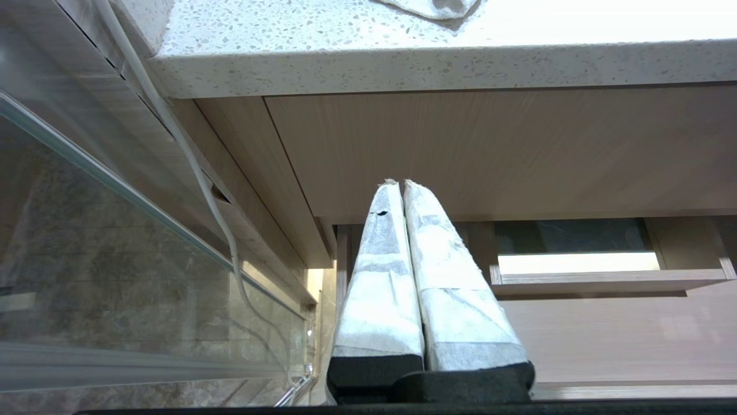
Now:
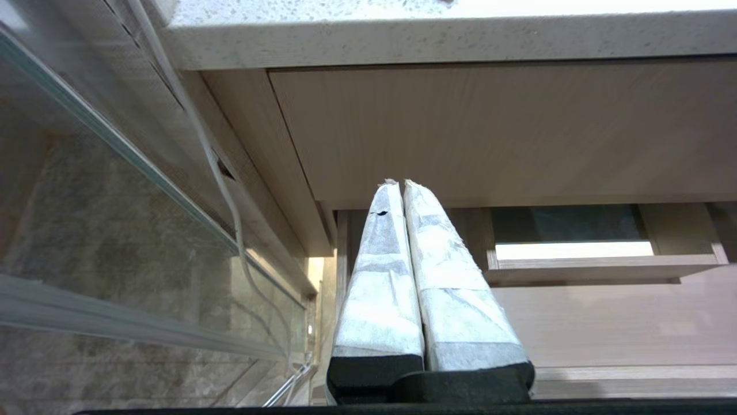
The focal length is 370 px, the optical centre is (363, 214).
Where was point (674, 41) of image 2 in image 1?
[693, 68]
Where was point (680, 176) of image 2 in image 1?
[690, 193]
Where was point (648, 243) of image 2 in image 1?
[654, 256]
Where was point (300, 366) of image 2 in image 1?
[300, 379]
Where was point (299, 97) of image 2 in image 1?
[296, 121]
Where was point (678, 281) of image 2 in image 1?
[684, 294]
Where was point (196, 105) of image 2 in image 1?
[187, 133]
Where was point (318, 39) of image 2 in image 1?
[315, 68]
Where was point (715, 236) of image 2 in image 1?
[723, 251]
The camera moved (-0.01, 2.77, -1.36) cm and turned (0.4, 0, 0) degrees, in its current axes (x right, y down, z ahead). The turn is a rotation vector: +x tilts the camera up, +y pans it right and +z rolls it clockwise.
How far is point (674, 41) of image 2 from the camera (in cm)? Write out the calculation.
Same point in image 1: (693, 68)
Lens distortion: too large to triangulate
Estimated depth ≈ 26.1 cm
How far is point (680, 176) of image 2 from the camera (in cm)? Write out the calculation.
Same point in image 1: (690, 193)
Lens distortion: too large to triangulate
Estimated depth ≈ 49.1 cm
